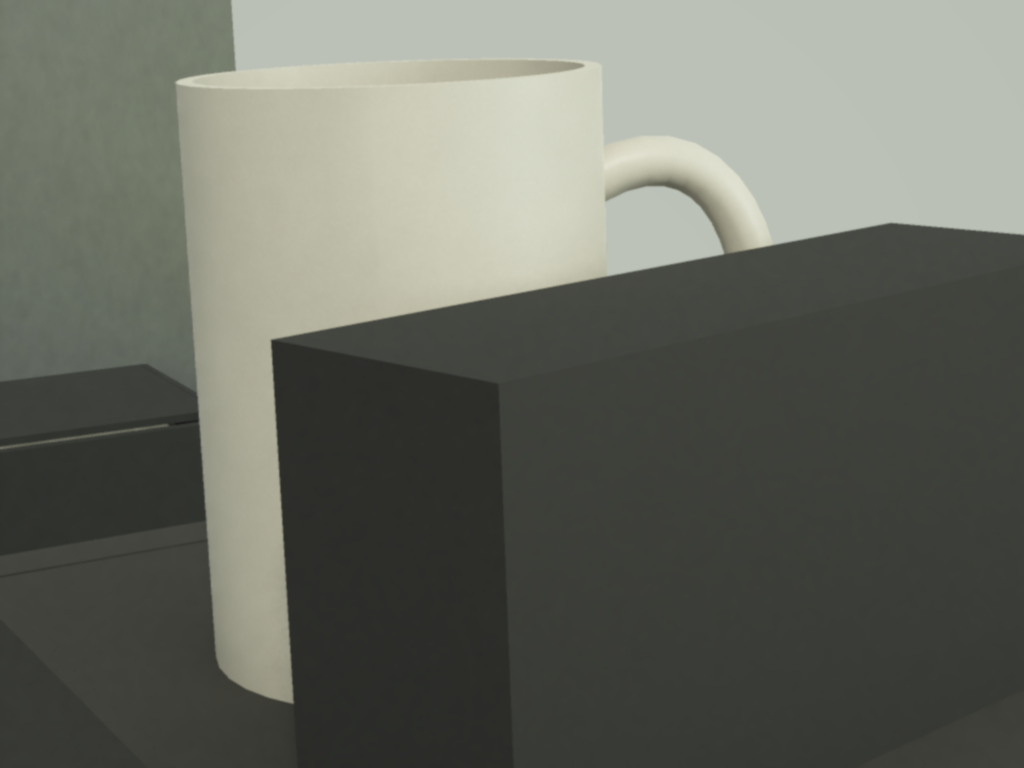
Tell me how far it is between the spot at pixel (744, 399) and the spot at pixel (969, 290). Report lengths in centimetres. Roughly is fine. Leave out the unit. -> 6
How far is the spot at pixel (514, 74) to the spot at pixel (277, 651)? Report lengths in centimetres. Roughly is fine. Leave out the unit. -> 13
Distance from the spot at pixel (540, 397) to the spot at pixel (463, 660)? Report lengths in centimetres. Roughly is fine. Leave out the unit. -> 4
